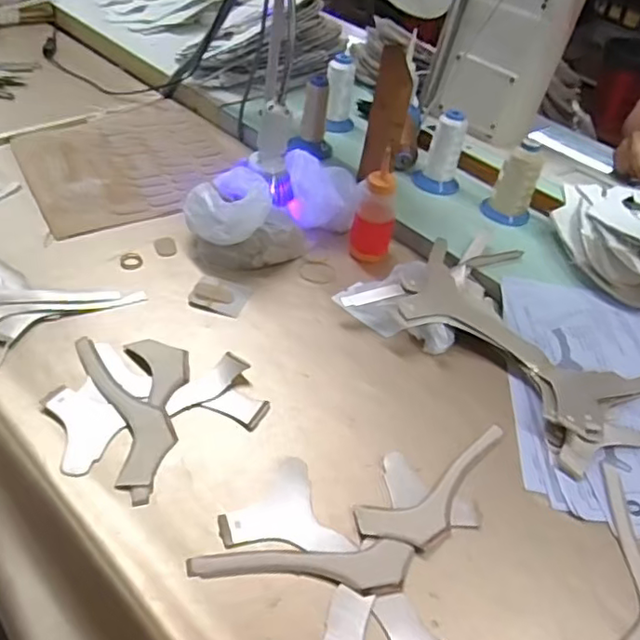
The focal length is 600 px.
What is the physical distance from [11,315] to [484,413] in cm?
49.8

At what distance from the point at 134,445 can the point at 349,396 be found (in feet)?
0.692

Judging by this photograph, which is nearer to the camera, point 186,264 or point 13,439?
point 13,439

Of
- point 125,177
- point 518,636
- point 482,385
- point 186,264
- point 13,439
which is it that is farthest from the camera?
point 125,177

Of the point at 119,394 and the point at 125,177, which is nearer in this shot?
the point at 119,394

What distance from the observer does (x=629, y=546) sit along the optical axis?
0.522 meters

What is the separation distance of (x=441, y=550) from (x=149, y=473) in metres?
0.255

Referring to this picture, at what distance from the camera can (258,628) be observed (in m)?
0.441

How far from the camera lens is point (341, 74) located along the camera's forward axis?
93.0 centimetres

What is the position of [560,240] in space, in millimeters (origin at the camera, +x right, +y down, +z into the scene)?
(317, -105, 797)

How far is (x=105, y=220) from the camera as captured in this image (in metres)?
0.765

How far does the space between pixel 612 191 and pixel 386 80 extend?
1.243 ft

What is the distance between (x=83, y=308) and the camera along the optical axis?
0.657 m

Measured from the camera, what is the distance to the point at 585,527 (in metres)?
0.530

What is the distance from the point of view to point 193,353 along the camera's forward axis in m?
0.624

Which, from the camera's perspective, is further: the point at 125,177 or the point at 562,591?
the point at 125,177

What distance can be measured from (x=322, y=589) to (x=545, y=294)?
17.32 inches

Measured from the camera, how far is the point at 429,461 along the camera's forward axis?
0.560 meters

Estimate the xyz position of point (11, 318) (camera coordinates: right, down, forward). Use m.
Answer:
(-0.320, -0.001, 0.627)

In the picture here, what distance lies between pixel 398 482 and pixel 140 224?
1.489ft

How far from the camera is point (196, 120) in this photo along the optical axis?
3.252 ft

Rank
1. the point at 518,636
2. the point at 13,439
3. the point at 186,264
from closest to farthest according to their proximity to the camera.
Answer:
the point at 518,636 → the point at 13,439 → the point at 186,264

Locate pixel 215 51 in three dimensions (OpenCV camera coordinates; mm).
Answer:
(-177, -454, 1021)
